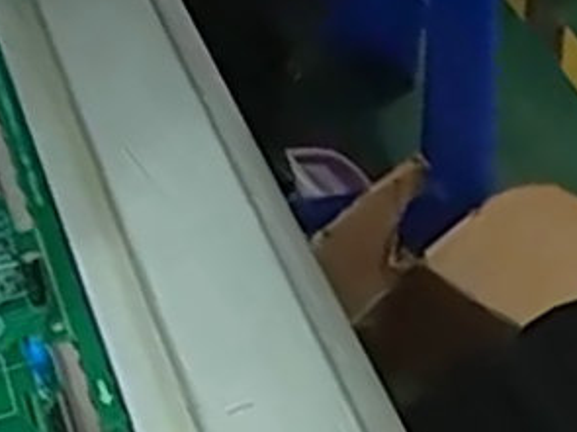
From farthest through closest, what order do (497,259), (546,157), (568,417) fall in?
1. (497,259)
2. (546,157)
3. (568,417)

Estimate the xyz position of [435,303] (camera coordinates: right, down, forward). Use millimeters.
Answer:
(121, 73, 1029)

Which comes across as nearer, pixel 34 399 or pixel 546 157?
pixel 34 399

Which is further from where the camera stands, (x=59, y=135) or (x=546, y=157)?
(x=546, y=157)

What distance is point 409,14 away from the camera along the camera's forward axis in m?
1.315

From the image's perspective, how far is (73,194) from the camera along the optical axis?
268 mm

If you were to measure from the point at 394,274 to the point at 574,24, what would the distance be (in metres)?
0.599

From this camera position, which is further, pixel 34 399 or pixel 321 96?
pixel 321 96

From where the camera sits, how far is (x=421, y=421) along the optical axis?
475 mm

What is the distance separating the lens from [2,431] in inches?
9.41

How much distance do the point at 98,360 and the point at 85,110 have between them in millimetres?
69

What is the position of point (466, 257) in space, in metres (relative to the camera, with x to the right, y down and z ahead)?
(0.212, 0.050, 1.488)

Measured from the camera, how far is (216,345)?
0.805ft

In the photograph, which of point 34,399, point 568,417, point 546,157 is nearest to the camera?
point 34,399

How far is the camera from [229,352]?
24.4 centimetres

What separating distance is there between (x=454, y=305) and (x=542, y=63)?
500 millimetres

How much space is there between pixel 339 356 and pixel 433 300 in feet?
2.610

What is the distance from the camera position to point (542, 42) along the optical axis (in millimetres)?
1466

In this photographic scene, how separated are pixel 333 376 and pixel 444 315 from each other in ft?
2.624

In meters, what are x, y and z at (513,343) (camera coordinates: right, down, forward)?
(0.087, 0.050, 0.483)

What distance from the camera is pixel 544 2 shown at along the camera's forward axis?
1.502 meters

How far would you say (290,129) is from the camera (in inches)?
58.63
